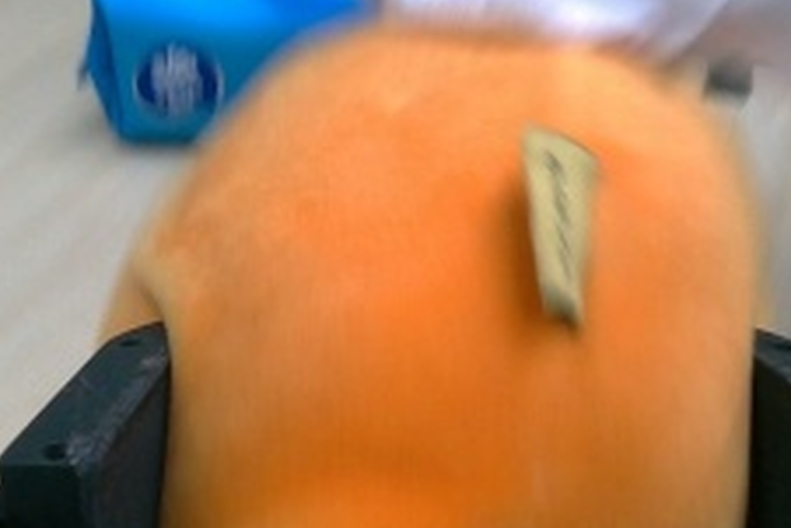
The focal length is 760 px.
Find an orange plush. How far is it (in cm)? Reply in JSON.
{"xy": [442, 403], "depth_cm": 6.9}
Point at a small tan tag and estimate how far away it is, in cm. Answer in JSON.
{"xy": [558, 225], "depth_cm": 7.2}
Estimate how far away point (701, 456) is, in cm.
7.3
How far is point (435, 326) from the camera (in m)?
0.071
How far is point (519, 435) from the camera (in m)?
0.069
